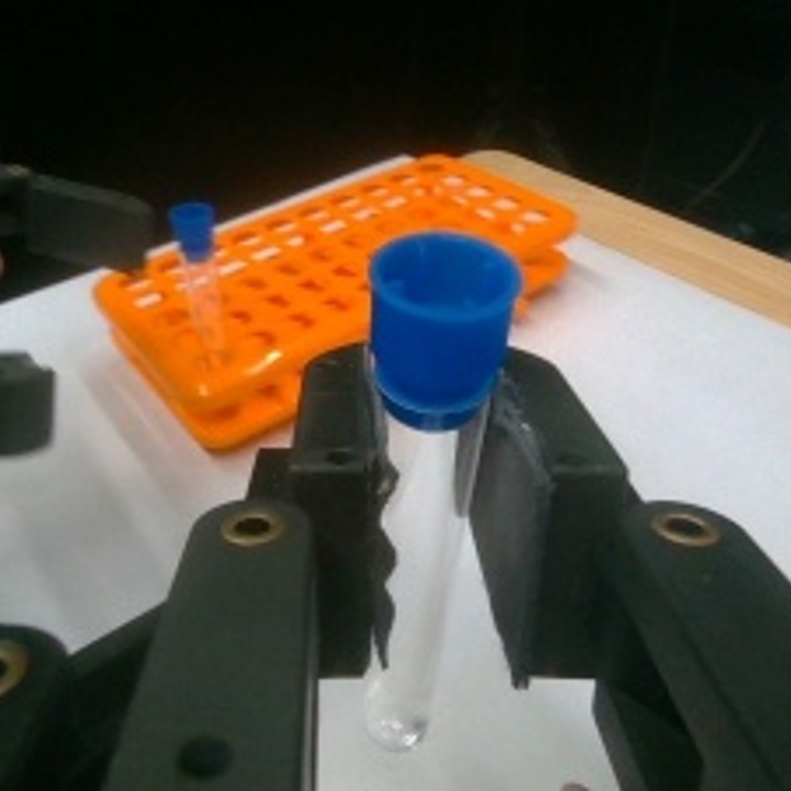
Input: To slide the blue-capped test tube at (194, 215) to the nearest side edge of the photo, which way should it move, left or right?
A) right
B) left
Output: B
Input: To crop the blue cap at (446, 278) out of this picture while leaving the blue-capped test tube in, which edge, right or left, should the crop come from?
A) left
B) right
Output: B
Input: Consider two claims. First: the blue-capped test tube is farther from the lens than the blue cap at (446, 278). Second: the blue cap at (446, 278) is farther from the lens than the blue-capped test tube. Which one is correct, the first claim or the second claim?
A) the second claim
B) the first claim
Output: B
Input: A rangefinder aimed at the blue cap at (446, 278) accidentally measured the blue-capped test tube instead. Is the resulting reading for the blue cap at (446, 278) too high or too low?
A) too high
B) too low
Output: A
